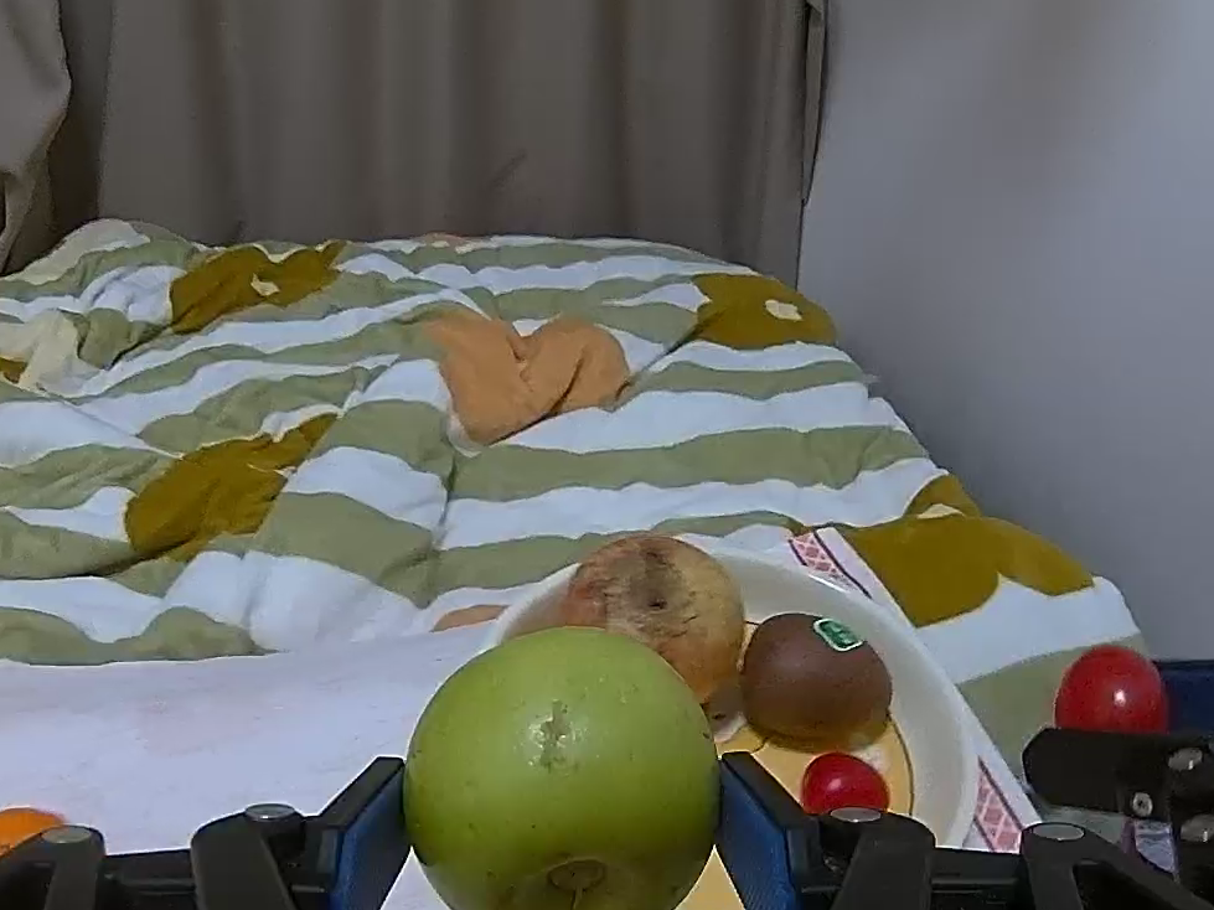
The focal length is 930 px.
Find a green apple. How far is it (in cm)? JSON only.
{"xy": [562, 768], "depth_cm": 12.7}
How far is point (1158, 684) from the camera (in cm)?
18.3
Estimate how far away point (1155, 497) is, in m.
0.785
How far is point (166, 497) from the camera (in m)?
0.750
